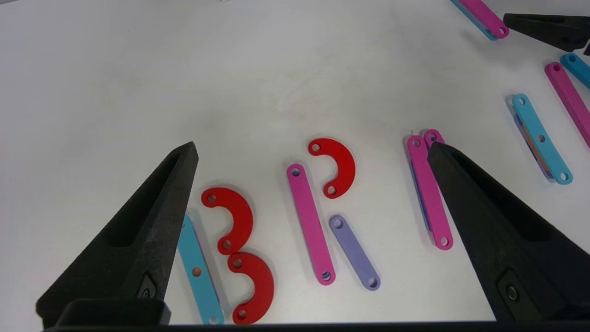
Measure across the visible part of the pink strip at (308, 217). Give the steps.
Physical span: about 13.3 cm
Edges: (293, 164), (328, 284)
Span in pixels = sqrt((328 - 293)^2 + (284 - 164)^2) = 125 px
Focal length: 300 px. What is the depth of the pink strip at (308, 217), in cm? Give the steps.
Distance = focal length * physical span / span in pixels = 300 * 13.3 / 125 = 31.9 cm
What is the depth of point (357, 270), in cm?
31.5
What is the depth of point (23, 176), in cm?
31.0
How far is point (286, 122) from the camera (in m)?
0.34
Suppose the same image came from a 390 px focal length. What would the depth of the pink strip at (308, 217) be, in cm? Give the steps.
Distance = focal length * physical span / span in pixels = 390 * 13.3 / 125 = 41.5 cm
